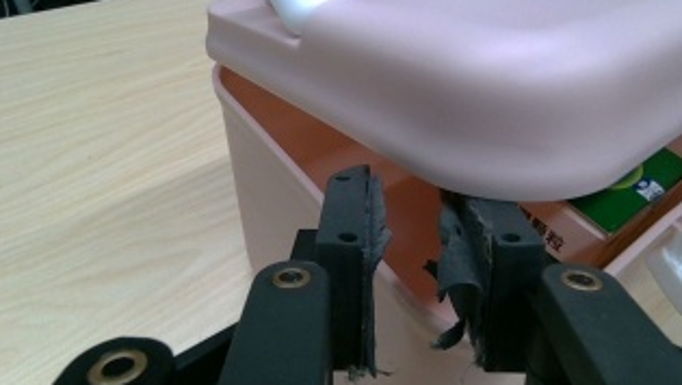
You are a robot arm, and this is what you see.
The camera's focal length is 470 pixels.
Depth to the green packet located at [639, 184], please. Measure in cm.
The depth of the green packet located at [639, 184] is 21.8 centimetres.
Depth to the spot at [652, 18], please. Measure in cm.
The depth of the spot at [652, 18] is 9.3 centimetres.
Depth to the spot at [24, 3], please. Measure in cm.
The depth of the spot at [24, 3] is 144.5 centimetres.
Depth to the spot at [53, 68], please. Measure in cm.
The depth of the spot at [53, 68] is 40.4 centimetres.
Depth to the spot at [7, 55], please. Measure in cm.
The depth of the spot at [7, 55] is 41.4 centimetres.
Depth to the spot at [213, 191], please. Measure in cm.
The depth of the spot at [213, 191] is 31.3 centimetres.
